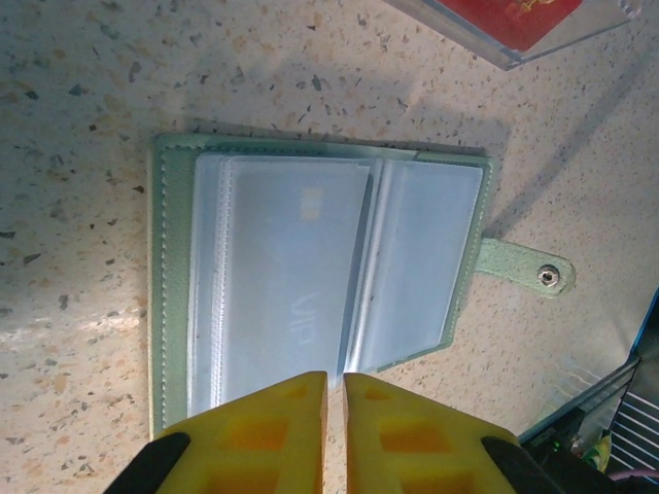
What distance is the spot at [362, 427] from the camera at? Approximately 6.5 cm.
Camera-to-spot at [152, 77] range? About 10.1 cm from the camera.
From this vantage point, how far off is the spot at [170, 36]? The camera is 10.0 cm from the spot at [170, 36].
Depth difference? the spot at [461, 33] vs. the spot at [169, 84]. Around 5.6 cm deeper.
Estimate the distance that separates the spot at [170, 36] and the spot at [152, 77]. My estimate is 1.1 cm.
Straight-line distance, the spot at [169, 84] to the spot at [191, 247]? ~4.3 cm
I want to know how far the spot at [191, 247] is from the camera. Estimated at 11.3 cm.
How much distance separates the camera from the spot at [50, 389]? 11.0 cm, roughly.
